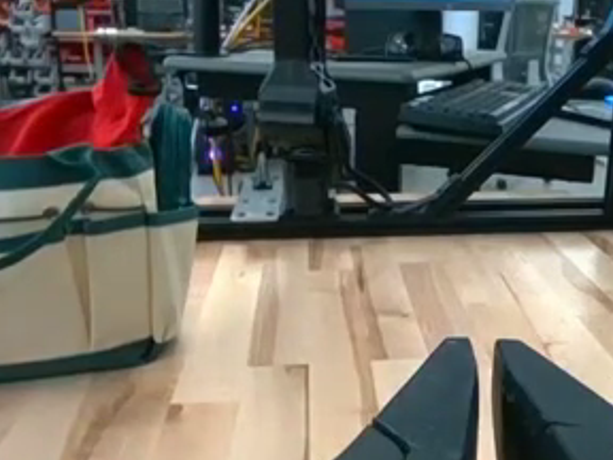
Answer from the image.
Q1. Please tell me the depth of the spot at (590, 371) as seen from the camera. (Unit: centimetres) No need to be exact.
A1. It's about 41 centimetres away.

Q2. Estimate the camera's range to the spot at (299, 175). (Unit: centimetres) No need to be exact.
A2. That's 71 centimetres.

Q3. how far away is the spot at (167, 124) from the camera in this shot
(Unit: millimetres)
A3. The depth is 434 millimetres.

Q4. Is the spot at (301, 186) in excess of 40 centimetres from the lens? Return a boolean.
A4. True

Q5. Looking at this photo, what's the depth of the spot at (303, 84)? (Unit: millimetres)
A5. Approximately 668 millimetres.

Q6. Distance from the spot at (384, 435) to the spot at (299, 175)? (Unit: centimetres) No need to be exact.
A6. My estimate is 65 centimetres.

